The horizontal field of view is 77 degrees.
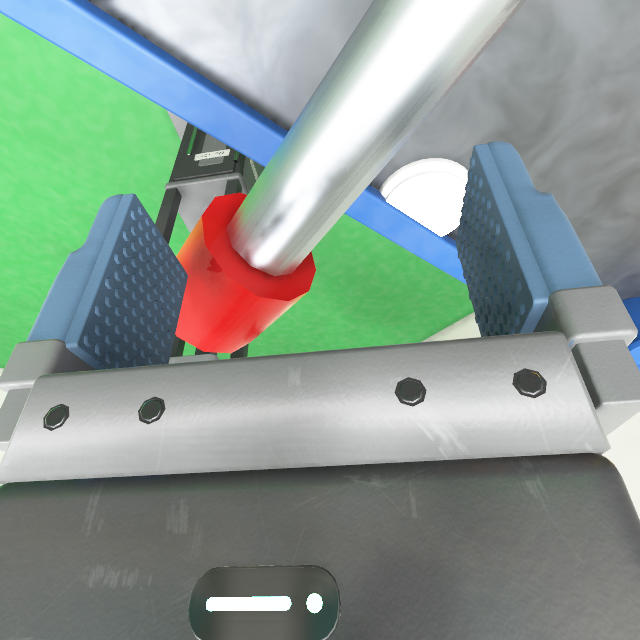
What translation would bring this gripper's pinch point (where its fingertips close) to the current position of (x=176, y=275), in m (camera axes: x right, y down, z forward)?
(-0.045, 0.016, 0.011)

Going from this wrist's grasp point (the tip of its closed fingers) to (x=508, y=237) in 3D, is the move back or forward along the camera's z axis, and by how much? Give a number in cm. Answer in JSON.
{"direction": "back", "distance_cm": 4.0}

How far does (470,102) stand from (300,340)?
6.448 feet

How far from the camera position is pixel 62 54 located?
1062 millimetres

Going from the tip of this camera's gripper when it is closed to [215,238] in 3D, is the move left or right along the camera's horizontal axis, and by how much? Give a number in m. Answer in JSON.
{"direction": "left", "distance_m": 0.034}

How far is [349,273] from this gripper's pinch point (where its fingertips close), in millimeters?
1685

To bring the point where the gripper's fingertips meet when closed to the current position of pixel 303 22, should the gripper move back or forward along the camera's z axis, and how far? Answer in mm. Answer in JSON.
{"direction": "forward", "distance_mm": 158}

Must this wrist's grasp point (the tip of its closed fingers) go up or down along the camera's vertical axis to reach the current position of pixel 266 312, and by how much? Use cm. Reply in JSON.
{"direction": "down", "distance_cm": 2.8}

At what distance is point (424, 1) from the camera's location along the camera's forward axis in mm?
95

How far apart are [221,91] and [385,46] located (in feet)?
0.84

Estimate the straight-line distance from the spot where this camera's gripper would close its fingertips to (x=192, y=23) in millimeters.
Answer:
252

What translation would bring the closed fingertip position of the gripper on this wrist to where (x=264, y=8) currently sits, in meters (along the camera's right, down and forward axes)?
(-0.034, -0.183, 0.151)

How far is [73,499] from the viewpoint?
6.1cm

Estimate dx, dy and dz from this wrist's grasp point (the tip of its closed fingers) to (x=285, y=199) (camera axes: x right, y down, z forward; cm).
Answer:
(-0.7, -0.8, 0.5)

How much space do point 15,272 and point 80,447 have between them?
2144mm

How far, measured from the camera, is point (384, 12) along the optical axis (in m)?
0.10

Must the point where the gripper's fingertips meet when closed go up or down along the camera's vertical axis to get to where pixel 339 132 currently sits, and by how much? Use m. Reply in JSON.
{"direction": "up", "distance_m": 0.022}

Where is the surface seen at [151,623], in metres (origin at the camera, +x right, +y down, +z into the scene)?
(-0.021, 0.038, 0.051)

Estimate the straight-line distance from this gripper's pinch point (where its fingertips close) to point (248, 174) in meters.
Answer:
0.85

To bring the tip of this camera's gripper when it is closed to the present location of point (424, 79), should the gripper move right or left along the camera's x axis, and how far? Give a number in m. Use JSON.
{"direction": "right", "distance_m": 0.031}
